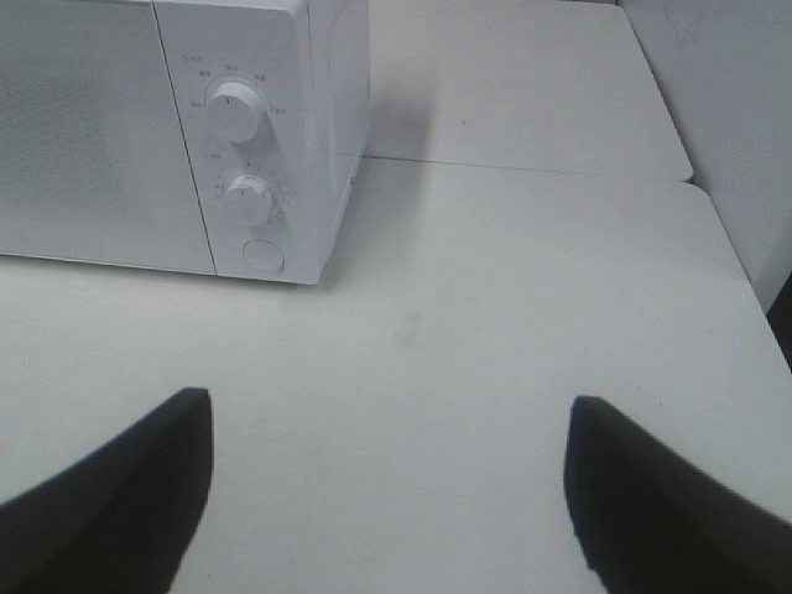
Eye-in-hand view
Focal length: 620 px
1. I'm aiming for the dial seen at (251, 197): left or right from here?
Left
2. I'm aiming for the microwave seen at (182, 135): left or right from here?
Left
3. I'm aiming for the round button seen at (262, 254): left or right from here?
Left
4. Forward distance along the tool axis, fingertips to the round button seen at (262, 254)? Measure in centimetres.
39.9 cm
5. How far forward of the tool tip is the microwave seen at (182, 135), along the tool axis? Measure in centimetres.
36.6 cm
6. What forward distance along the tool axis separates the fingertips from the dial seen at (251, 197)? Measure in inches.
14.1 in
